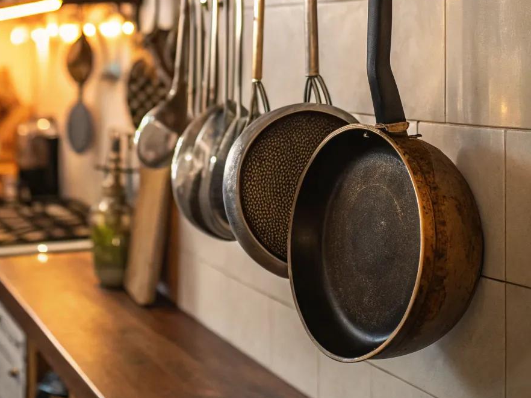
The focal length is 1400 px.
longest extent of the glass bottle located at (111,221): 0.23 meters
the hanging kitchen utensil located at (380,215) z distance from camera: 1.32 meters
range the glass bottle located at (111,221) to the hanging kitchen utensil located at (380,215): 0.86 meters
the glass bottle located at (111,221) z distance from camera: 2.11 meters
